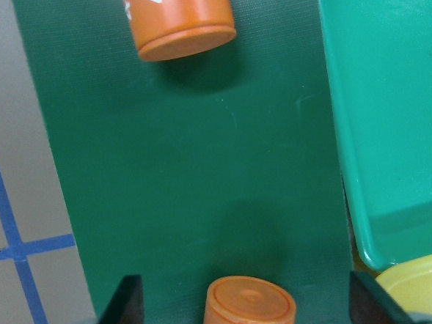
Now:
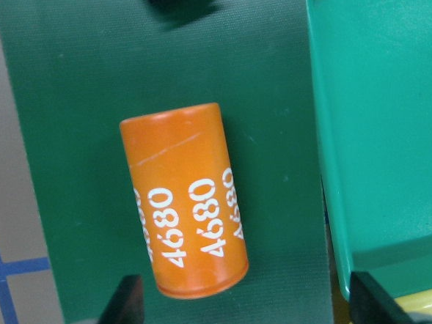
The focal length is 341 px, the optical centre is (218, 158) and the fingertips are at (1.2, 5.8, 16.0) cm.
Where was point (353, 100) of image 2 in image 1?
[361, 63]
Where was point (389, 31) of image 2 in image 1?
out of view
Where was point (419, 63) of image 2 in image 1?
[426, 22]
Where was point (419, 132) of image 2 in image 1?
[430, 92]
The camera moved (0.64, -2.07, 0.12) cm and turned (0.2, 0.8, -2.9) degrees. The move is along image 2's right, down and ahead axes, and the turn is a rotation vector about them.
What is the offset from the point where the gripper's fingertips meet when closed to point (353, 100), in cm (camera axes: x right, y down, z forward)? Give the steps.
Same point in image 1: (361, 63)
Lens distortion: small
With the camera's turn undone = (361, 63) rotated by (-0.2, -0.8, 2.9) degrees = (360, 72)
Disparity in y = 72 - 100 = -28 px
Pixels from centre = 72 - 158 = -86 px
Depth = (focal length · move down - pixels from centre · move ahead) / disparity = (341 · (-2.07) - (-86) · 0.12) / (-28) = (-705.87 - (-10.32)) / (-28) = -695.55 / (-28) = 24.8 cm
Right of the camera = (x - centre x) · depth / focal length = (353 - 218) · 24.8 / 341 = 9.8 cm
Down from the camera = (y - centre y) · depth / focal length = (100 - 158) · 24.8 / 341 = -4.2 cm
From the fingertips = (right, down, depth) - fingertips = (9.8, -4.2, 24.8) - (1.2, 5.8, 16.0) = (8.6, -10.0, 8.8) cm
Between the fingers? no
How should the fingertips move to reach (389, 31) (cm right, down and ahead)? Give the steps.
Same point in image 1: out of view, so can't triangulate
Depth ≈ 24.1 cm
Right of the camera = (x - centre x) · depth / focal length = (389 - 218) · 24.1 / 341 = 12.1 cm
Down from the camera = (y - centre y) · depth / focal length = (31 - 158) · 24.1 / 341 = -9.0 cm
From the fingertips = (right, down, depth) - fingertips = (12.1, -9.0, 24.1) - (1.2, 5.8, 16.0) = (10.9, -14.8, 8.1) cm
Between the fingers? no
